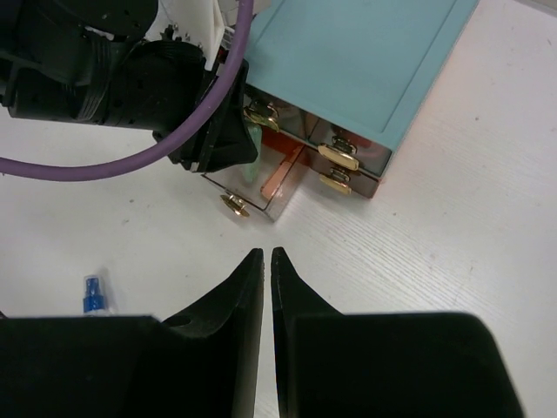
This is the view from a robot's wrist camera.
1. From the camera, how far is the point at <165, 186>? Use inches. Just the number.
17.1
2. What depth would a depth sensor at the camera report for the point at <531, 19>? Use inches. Just the number.
16.8
3. In the actual world, the point at <165, 186> is how far from the point at <531, 212>? Use inches. Just the number.
16.8
4. What's the depth of the point at <206, 176> in this frame? Use inches. Just the number.
16.9
